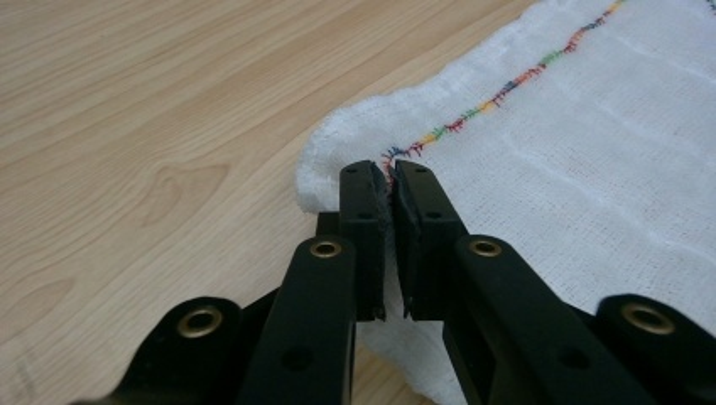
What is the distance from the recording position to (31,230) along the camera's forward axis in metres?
0.135

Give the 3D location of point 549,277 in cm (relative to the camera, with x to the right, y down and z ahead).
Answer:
(6.4, 2.5, 12.1)

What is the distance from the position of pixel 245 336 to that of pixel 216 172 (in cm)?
10.0

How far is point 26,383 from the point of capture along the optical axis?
0.113 m

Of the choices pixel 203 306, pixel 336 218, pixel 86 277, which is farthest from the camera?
pixel 86 277

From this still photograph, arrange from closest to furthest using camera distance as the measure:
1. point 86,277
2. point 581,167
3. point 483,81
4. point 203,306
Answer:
1. point 203,306
2. point 86,277
3. point 581,167
4. point 483,81

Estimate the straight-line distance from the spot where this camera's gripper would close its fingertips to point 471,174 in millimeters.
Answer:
49

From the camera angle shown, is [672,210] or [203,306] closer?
[203,306]

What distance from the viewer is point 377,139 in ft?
0.431

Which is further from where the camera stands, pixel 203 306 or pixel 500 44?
pixel 500 44

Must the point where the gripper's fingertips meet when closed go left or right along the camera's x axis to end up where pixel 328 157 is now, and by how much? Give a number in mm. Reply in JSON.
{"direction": "left", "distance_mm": 19}

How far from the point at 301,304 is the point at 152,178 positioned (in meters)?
0.115

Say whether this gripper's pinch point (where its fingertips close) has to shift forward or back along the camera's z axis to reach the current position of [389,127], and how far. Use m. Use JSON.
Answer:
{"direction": "forward", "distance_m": 0.027}

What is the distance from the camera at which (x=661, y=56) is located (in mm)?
183

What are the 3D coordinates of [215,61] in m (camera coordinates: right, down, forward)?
(-0.068, -0.068, 0.174)

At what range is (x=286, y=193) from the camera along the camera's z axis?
0.475 feet

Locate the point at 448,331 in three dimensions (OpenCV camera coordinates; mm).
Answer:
(20, 29, 82)

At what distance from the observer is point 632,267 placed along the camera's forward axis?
0.408 feet

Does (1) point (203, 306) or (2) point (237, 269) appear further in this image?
(2) point (237, 269)

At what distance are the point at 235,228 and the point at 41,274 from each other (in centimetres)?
6.8

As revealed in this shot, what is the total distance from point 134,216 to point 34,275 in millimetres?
37

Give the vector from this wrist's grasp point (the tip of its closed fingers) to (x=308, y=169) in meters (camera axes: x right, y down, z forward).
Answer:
(-0.026, -0.012, 0.004)

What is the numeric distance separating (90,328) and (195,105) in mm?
96

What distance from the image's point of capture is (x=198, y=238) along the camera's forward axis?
0.135 m

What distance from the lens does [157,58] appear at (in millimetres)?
174

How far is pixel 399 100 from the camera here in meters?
0.152
